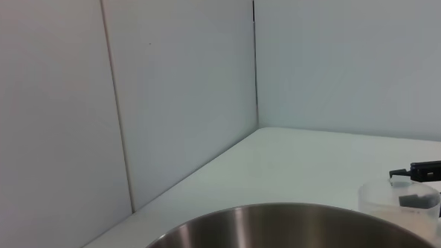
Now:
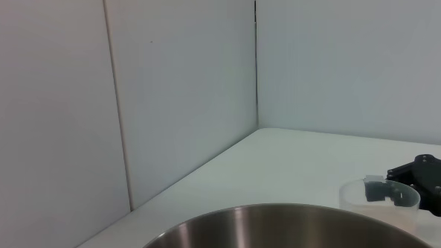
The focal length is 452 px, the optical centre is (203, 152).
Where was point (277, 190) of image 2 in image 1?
[278, 189]
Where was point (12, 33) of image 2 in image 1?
[10, 38]
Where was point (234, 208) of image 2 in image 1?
[235, 209]
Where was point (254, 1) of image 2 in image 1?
[252, 0]
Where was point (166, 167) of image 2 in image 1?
[167, 168]
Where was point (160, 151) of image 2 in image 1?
[160, 152]
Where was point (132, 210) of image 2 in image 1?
[133, 212]
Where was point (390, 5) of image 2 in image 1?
[388, 2]
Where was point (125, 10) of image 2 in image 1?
[123, 12]
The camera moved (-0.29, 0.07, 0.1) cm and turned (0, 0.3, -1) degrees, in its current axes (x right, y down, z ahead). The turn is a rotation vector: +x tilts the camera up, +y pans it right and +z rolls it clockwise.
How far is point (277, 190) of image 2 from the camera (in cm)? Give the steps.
Same point in image 1: (278, 189)
Lens distortion: small
Without the rotation = (278, 189) rotated by (0, -0.3, 1) degrees = (275, 190)
Parallax in x = 275 − 277 = -2 px, too small to triangulate
Estimated depth ≈ 62.6 cm
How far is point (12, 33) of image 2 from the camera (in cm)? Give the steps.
Same point in image 1: (10, 38)
Lens distortion: small
Without the rotation = (10, 38) rotated by (0, -0.3, 1) degrees = (9, 34)
Parallax in x = 9 − 12 = -3 px, too small to triangulate
Estimated depth ≈ 41.4 cm
